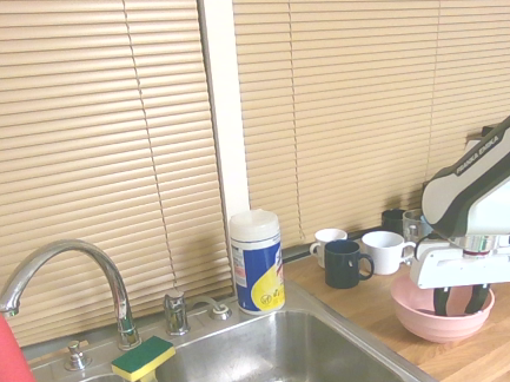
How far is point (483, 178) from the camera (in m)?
0.570
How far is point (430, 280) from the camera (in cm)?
80.0
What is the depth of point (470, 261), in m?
0.801
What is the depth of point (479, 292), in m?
0.838
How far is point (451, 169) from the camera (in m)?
0.636
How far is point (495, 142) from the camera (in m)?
0.551
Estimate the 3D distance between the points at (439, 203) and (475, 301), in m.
0.293
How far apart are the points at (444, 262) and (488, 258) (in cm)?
8.0
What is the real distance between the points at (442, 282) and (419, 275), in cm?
4.6
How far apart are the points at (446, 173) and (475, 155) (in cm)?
6.1
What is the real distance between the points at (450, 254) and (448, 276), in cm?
4.2
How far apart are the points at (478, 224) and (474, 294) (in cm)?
25.4
